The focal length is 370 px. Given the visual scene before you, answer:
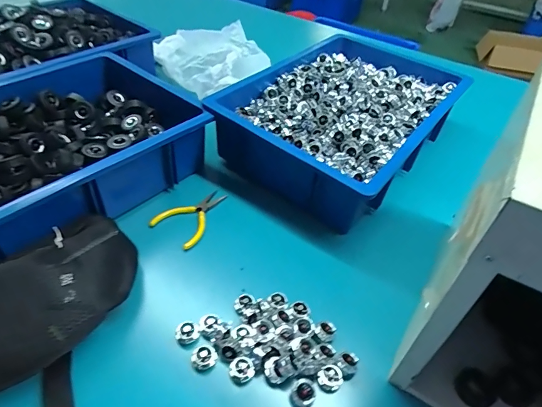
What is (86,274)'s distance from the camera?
422 millimetres

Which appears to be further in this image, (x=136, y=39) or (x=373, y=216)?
(x=136, y=39)

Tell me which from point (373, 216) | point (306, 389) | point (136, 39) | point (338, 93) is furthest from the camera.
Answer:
point (136, 39)

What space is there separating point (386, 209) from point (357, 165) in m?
0.096

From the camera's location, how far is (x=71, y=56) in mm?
666

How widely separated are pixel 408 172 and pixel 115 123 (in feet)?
1.714

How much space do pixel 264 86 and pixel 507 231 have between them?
1.725ft

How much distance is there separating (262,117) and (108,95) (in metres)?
0.288

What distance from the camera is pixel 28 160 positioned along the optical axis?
1.723ft

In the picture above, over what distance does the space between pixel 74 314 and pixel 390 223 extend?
0.464 metres

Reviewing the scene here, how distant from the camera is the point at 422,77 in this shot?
0.774 meters

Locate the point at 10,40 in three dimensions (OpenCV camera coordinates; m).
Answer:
(-0.463, -0.290, 0.654)

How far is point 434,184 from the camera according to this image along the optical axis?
720mm

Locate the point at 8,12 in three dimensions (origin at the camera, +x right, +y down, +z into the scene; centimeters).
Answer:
(-48.4, -35.1, 67.7)

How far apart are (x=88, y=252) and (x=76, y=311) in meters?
0.076

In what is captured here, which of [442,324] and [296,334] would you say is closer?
[442,324]

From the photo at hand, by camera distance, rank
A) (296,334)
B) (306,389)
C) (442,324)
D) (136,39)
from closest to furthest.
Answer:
1. (442,324)
2. (306,389)
3. (296,334)
4. (136,39)

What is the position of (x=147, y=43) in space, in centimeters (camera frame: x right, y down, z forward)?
(-26.7, -34.6, 79.9)

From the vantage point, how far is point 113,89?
67.0 cm

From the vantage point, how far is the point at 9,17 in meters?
0.686

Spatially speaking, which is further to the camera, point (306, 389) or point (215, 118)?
point (215, 118)

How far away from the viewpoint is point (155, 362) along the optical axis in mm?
479

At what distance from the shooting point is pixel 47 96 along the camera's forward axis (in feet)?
1.985
